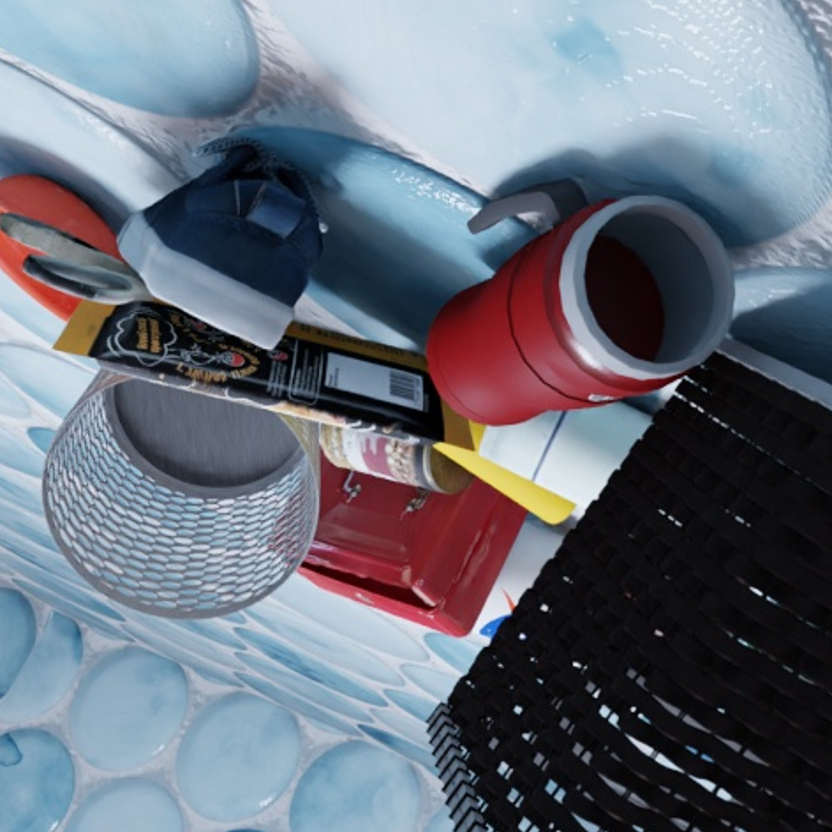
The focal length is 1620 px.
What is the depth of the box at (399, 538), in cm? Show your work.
Opposite edges: (320, 472), (515, 543)
Real span across the line of sight ≈ 15.0 cm
Apparent span = √((515 - 320)² + (543 - 472)²) = 208 px
Distance from the camera = focal length · real span / apparent span = 1620 · 15.0 / 208 = 116.8 cm
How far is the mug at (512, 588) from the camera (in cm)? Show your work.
Opposite edges: (546, 525), (476, 644)
Real span across the line of sight ≈ 10.5 cm
Apparent span = √((546 - 476)² + (644 - 525)²) = 138 px
Distance from the camera = focal length · real span / apparent span = 1620 · 10.5 / 138 = 123.3 cm
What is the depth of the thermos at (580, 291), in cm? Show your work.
Opposite edges: (436, 316), (732, 316)
Real span across the line of sight ≈ 14.0 cm
Apparent span = 732 - 436 = 296 px
Distance from the camera = focal length · real span / apparent span = 1620 · 14.0 / 296 = 76.6 cm
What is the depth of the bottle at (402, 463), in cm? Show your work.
Opposite edges: (318, 441), (470, 476)
Real span across the line of sight ≈ 10.7 cm
Apparent span = √((470 - 318)² + (476 - 441)²) = 156 px
Distance from the camera = focal length · real span / apparent span = 1620 · 10.7 / 156 = 111.1 cm
